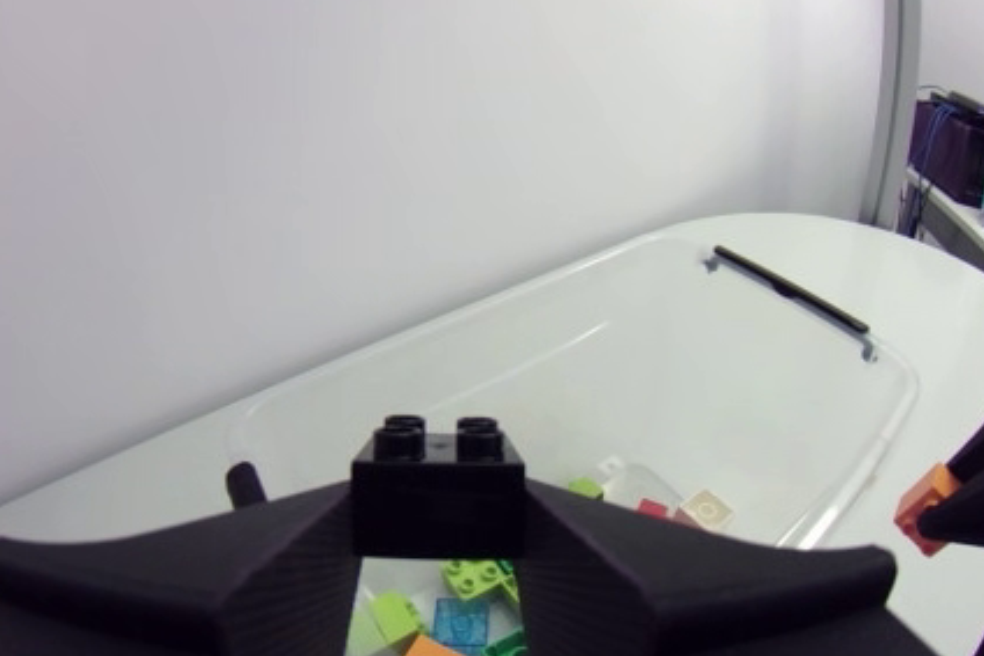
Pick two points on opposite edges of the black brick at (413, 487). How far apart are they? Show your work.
Physical span ~ 3.3 cm
Opposite edges: (351, 487), (525, 487)
Apparent span = 525 - 351 = 174 px
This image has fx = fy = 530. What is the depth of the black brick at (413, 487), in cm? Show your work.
Depth = focal length * physical span / apparent span = 530 * 3.3 / 174 = 10.1 cm
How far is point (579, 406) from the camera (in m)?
0.317
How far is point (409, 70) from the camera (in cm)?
44.1
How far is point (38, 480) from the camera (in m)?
0.432
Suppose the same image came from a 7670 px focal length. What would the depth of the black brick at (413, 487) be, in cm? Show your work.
Depth = focal length * physical span / apparent span = 7670 * 3.3 / 174 = 145.5 cm
